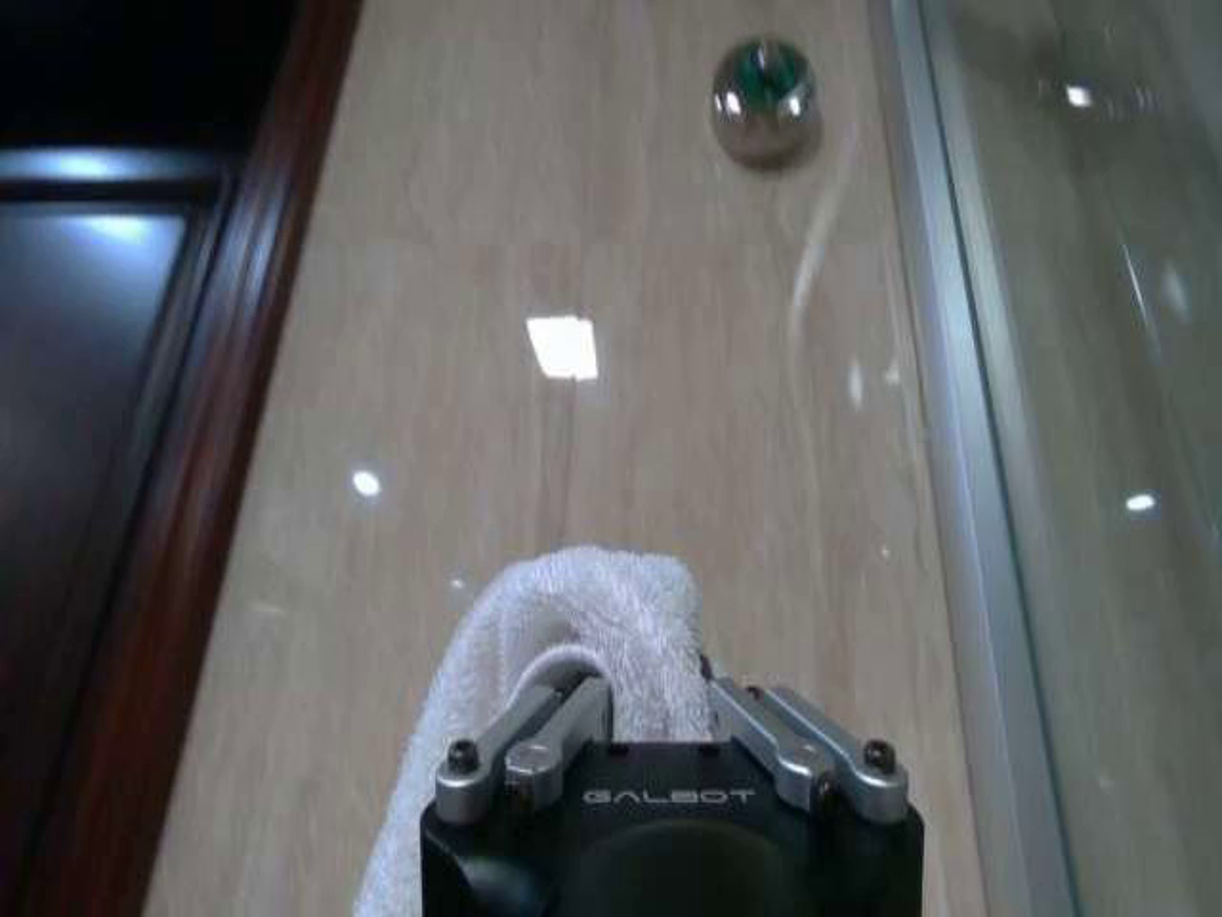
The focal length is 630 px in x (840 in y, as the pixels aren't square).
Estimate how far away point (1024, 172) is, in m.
0.465
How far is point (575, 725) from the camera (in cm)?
14.4
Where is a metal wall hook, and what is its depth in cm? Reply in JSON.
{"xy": [766, 94], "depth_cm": 50.9}
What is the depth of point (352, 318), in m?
0.506
